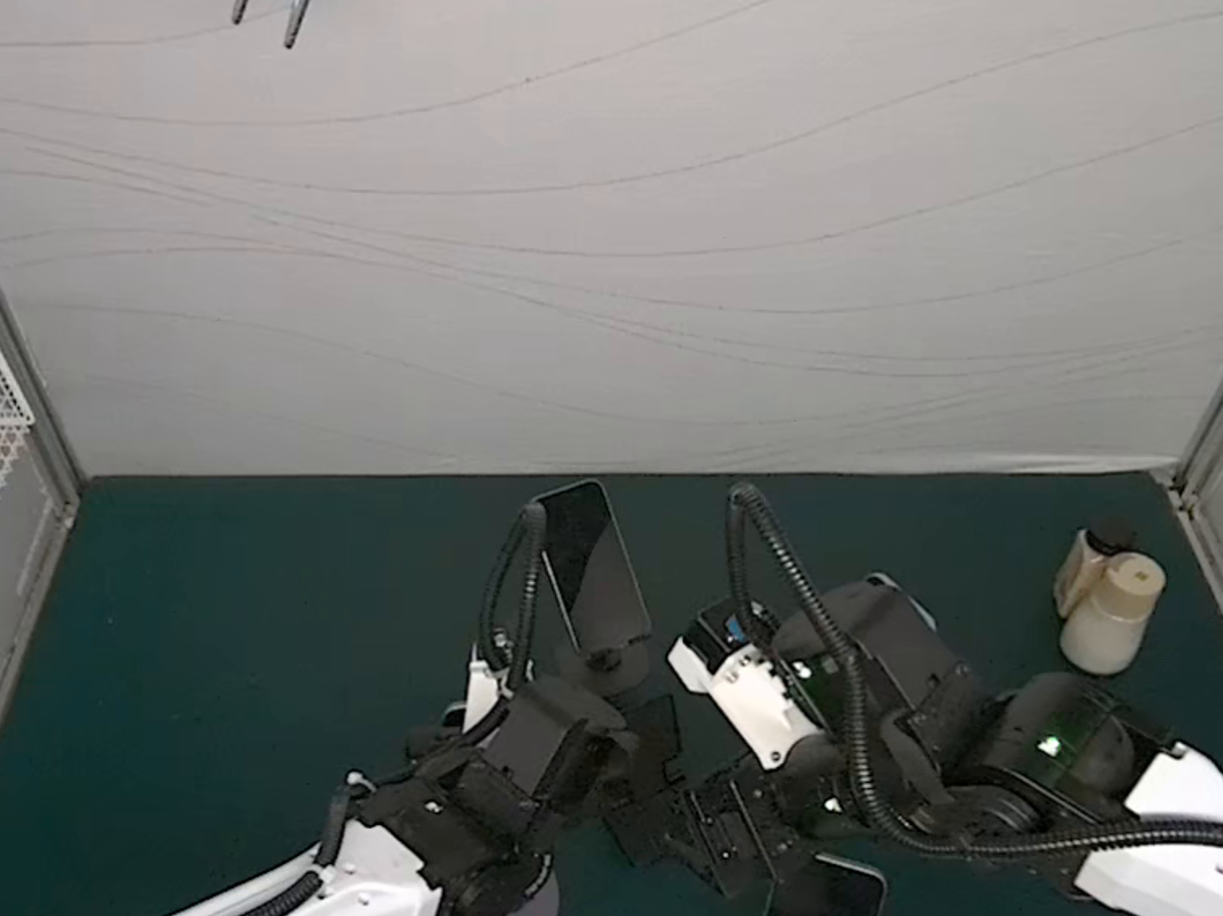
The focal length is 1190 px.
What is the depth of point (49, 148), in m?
0.985
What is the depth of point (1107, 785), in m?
0.500
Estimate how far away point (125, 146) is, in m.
0.977
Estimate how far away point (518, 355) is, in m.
1.139
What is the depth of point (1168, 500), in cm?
124.9
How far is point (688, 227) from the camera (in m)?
1.049
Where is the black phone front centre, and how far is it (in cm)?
(837, 908), 74.5 cm
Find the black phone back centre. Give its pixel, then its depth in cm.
(578, 527), 102.2 cm
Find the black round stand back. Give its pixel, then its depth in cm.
(592, 672), 109.3 cm
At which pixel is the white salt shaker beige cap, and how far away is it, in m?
(1105, 636), 1.063 m
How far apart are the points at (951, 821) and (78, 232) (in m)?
0.912
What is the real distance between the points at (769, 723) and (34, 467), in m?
0.902
